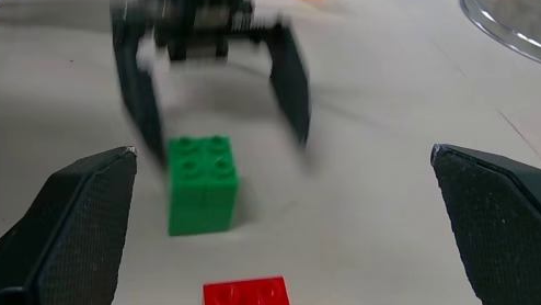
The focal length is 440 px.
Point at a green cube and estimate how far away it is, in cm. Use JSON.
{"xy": [204, 181], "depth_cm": 20.0}
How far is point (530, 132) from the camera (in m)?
0.308
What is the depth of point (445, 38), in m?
0.401
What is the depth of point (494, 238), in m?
0.078
